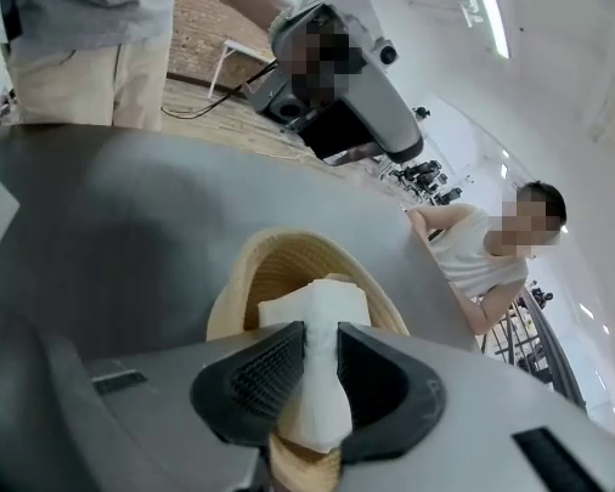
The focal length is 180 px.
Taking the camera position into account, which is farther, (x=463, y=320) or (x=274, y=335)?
(x=463, y=320)

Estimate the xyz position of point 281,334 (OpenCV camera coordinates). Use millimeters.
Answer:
(-15, 49, 96)

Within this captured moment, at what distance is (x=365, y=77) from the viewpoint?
0.082m

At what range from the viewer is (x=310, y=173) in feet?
1.392

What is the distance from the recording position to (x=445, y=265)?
677mm

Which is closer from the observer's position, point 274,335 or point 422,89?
point 274,335

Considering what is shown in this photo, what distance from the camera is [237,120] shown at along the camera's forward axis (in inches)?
77.49

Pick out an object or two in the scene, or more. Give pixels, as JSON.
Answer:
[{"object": "container", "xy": [272, 265]}, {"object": "packet", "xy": [317, 311]}]

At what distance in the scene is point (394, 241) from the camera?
1.550ft

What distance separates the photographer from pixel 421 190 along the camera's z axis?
435.3 cm

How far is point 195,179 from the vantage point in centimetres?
24.7

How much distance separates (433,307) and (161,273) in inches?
21.25

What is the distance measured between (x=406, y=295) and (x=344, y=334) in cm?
33.2

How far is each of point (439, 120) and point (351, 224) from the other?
188.38 inches

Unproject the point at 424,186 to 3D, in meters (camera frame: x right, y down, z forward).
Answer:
(3.135, -1.588, 4.227)

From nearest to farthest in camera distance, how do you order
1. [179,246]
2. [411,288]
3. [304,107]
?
[304,107]
[179,246]
[411,288]

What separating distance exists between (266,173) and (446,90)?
467.0 cm

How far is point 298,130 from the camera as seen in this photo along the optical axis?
0.172m
